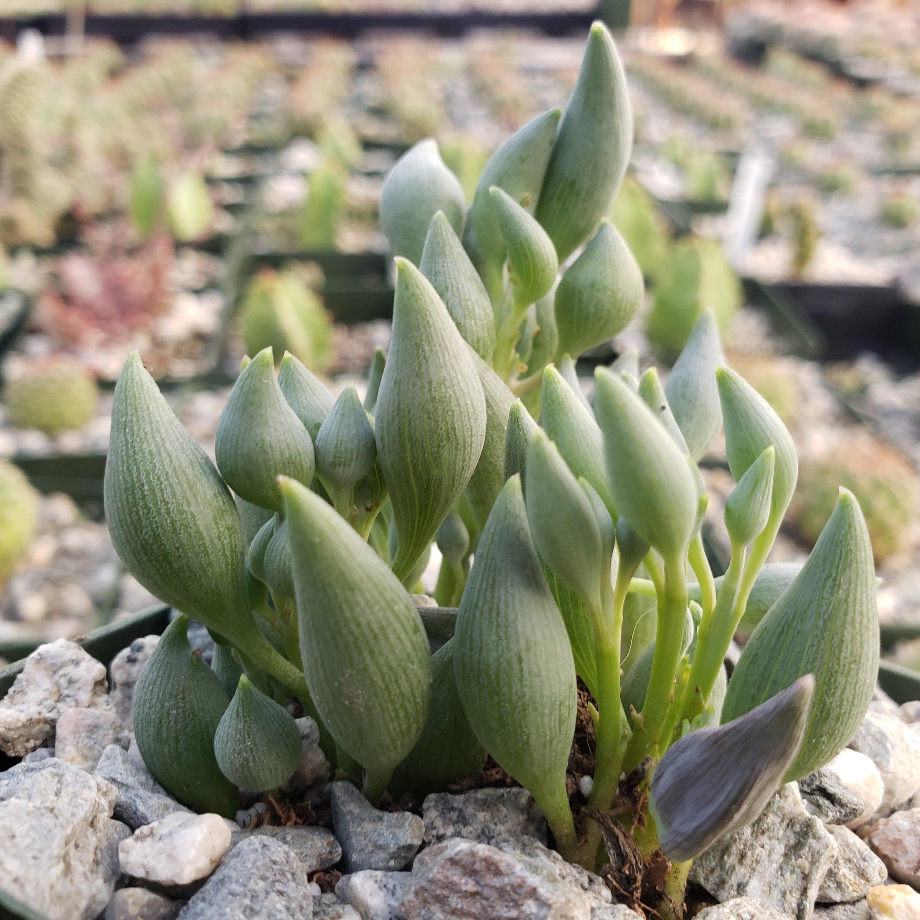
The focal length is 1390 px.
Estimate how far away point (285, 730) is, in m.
0.111
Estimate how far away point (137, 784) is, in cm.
11.6
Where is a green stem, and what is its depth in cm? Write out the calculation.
Position in the image: (661, 662)
Endpoints: (632, 769), (684, 552)
Span in the image = √((684 - 632)² + (769 - 552)²) = 223 px
Actual span ≈ 1.7 cm
Depth = focal length · actual span / span in the image = 1390 · 1.7 / 223 = 10.6 cm
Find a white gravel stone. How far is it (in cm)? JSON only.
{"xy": [482, 815], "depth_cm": 11.2}
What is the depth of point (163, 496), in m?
0.104
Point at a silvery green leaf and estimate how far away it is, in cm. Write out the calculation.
Position in the image: (517, 658)
Endpoints: (506, 484), (550, 820)
Span in the image = √((550 - 506)² + (820 - 484)²) = 339 px
Actual span ≈ 2.4 cm
Depth = focal length · actual span / span in the image = 1390 · 2.4 / 339 = 9.8 cm
